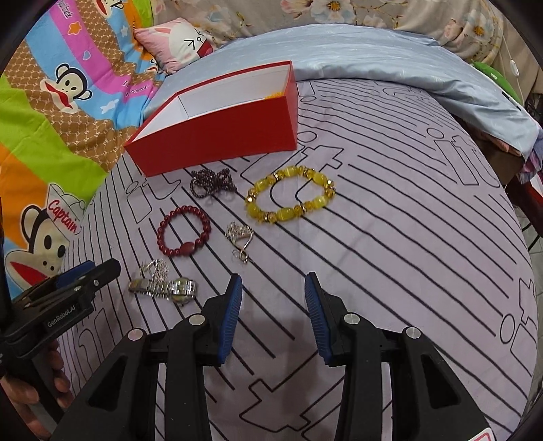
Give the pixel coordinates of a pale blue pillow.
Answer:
(356, 54)

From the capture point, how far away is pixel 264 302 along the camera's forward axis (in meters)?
0.143

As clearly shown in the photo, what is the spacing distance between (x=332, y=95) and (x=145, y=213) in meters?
0.328

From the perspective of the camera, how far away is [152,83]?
50.4 centimetres

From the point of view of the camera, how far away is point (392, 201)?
0.159 m

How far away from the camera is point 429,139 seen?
18.8cm

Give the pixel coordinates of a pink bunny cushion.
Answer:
(180, 44)

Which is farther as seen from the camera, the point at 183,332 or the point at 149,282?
the point at 149,282

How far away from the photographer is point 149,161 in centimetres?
24.5

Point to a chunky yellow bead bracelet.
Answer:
(290, 198)

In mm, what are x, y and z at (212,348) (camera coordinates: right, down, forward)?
(-22, 44, 66)

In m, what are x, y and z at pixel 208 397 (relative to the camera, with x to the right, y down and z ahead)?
(-0.045, 0.119, 0.108)

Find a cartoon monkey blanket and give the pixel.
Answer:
(61, 102)

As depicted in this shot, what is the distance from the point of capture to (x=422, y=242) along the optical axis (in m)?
0.134

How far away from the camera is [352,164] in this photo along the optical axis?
0.193m

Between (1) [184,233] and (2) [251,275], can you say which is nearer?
(2) [251,275]

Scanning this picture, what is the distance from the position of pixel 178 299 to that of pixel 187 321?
9.2cm

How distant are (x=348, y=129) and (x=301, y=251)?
6.65 inches

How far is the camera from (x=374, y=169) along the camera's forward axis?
182 millimetres

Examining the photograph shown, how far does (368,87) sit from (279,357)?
16.16 inches

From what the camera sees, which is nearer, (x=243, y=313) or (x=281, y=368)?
(x=281, y=368)
